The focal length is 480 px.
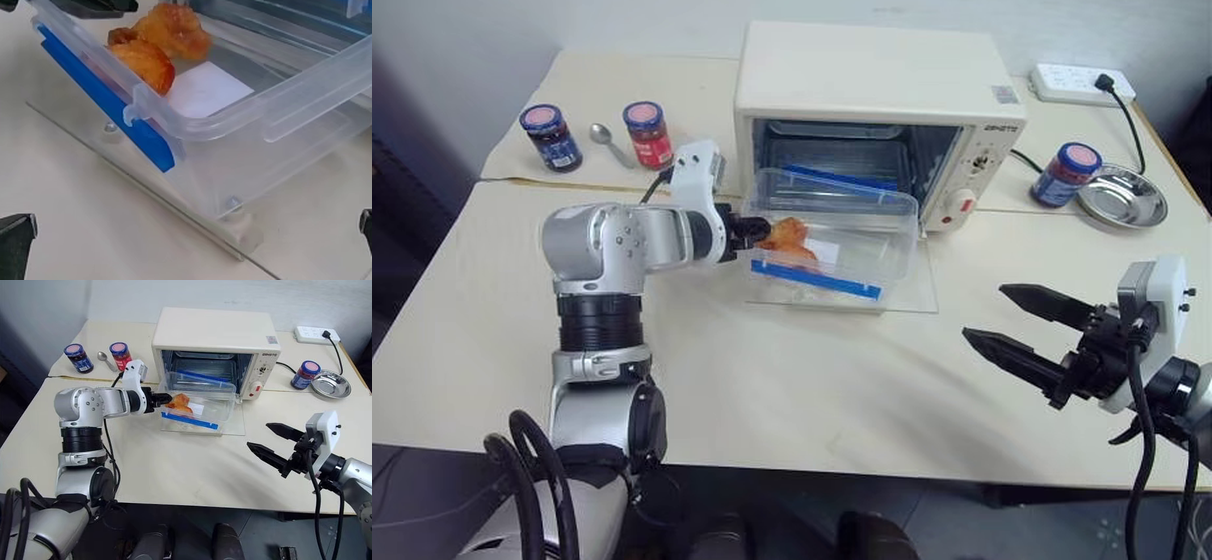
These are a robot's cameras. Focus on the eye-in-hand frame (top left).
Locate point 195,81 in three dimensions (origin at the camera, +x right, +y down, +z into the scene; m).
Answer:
(0.006, -0.037, 0.312)

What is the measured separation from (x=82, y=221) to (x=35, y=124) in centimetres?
11.6

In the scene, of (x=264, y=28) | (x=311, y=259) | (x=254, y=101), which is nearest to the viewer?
(x=254, y=101)

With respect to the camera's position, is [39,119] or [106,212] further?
[39,119]

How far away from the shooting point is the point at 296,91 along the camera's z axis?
7.75 inches

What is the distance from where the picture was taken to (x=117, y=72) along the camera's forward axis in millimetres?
213

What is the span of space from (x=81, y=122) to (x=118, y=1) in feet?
0.292

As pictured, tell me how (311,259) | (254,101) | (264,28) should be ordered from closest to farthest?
(254,101), (311,259), (264,28)

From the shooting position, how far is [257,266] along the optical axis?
239 millimetres

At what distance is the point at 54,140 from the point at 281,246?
0.183 m

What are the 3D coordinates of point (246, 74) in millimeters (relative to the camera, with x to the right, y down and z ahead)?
(39, -42, 319)

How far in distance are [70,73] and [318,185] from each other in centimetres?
15.1

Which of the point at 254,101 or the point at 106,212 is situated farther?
the point at 106,212

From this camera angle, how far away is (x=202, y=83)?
311mm

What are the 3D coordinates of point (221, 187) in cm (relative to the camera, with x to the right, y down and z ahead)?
(1.7, 2.3, 23.0)

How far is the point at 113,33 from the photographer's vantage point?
0.313 metres

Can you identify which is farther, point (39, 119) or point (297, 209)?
point (39, 119)

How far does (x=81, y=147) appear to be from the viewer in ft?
1.092

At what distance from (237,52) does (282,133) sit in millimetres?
146

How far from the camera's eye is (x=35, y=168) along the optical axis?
12.72 inches

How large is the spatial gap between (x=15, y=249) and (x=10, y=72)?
374 mm

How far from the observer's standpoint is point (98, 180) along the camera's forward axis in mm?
305

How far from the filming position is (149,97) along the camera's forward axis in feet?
0.629
